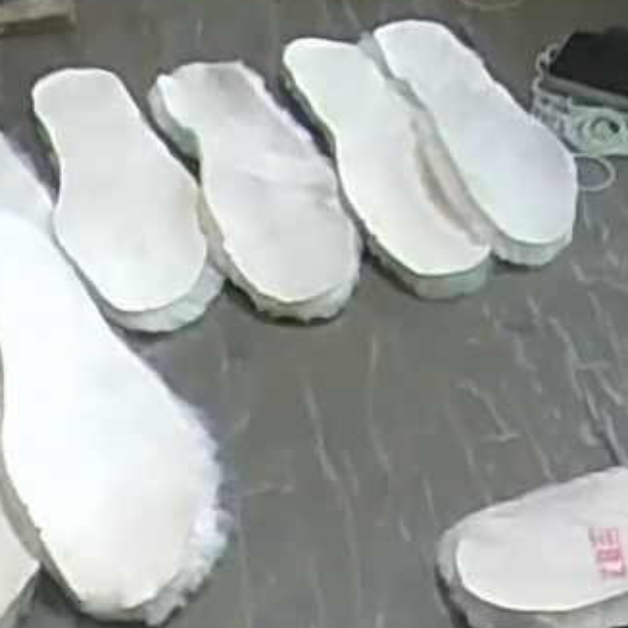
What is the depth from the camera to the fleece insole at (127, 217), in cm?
74.6
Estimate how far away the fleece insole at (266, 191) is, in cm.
75.2
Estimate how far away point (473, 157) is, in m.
0.786
